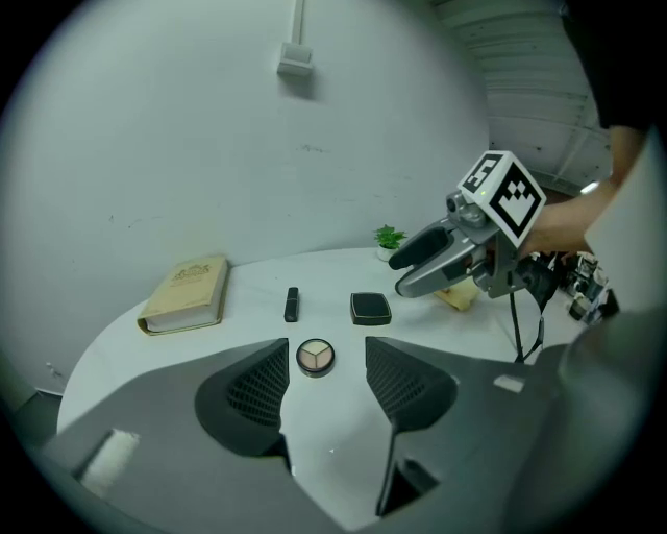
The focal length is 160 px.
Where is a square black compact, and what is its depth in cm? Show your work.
Position in the image: (370, 308)
Edges: (350, 309), (390, 309)
Apparent size = 390 - 350 = 40 px
True size: about 6.9 cm
Distance from the camera = focal length * true size / apparent size = 160 * 6.9 / 40 = 27.6 cm
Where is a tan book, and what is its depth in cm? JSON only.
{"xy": [188, 294], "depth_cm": 22.7}
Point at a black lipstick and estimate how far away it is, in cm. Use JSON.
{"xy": [292, 304], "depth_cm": 26.5}
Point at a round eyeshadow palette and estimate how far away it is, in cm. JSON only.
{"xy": [316, 358], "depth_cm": 18.1}
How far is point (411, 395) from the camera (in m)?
0.05
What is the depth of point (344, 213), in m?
0.53
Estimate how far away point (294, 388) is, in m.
0.16
